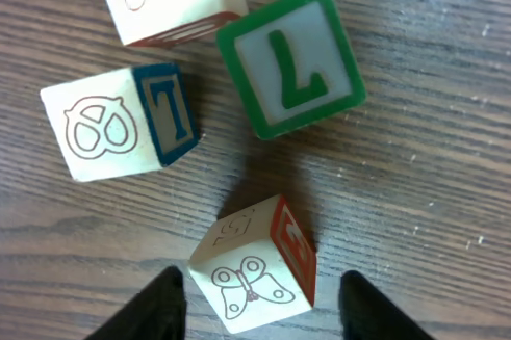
Which way would a fan aimed from the butterfly block @ 252,273 at the pretzel block @ 106,128 push the air, right or left as seen by the camera?
left
Does nudging the pretzel block @ 106,128 on its right side, as the camera sees it, move it closer or farther, relative to the green-framed block @ 289,61?
farther
